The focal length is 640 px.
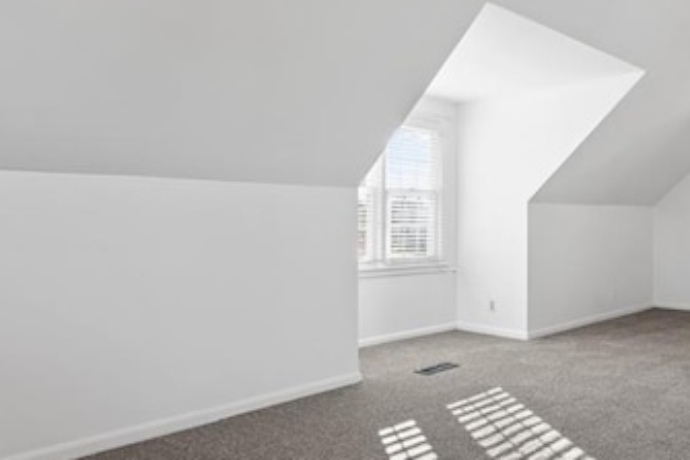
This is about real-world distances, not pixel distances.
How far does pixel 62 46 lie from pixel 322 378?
245cm

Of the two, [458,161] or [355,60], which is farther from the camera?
[458,161]

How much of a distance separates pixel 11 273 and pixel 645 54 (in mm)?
4429

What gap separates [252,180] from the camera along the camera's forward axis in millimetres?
3958

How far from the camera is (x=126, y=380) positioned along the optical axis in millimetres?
3525

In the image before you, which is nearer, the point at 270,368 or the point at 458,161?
the point at 270,368

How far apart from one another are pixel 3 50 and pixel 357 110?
1.78m

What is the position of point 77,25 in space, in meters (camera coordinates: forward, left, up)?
(2.75, 1.01, 0.80)

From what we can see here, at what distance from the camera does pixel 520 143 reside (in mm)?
5864

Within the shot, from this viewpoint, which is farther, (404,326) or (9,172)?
(404,326)

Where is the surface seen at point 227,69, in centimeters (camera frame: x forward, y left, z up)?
(323, 53, 77)

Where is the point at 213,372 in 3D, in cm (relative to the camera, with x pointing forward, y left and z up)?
(383, 70, -79)

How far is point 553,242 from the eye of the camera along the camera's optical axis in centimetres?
611

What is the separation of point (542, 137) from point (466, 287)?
1.70 meters

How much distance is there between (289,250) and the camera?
415cm

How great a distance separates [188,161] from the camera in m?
3.61

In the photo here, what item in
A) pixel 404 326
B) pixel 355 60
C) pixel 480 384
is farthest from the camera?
pixel 404 326

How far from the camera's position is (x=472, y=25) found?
4.01 metres

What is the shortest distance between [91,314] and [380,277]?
2849 mm

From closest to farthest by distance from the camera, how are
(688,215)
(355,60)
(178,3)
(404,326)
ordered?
(178,3), (355,60), (404,326), (688,215)

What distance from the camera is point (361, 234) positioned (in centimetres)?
581

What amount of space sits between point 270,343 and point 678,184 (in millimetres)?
5719

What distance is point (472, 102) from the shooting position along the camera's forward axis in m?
6.29
